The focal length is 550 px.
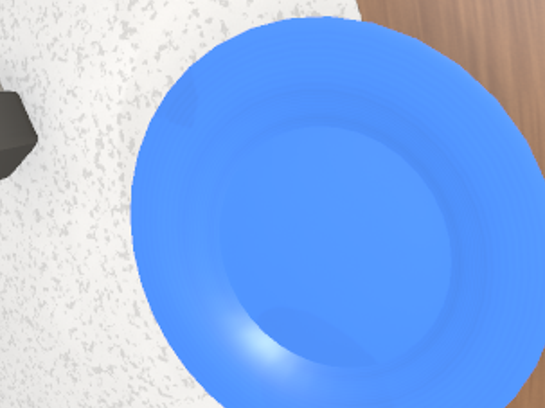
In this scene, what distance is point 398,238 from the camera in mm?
155

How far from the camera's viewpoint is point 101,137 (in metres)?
0.210

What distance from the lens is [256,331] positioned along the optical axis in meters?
0.188

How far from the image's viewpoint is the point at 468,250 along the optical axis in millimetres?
142

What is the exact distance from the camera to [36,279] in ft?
0.840

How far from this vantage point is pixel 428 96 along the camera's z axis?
0.438 ft

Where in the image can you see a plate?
[346,238]

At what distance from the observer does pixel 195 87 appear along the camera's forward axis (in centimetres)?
16.6
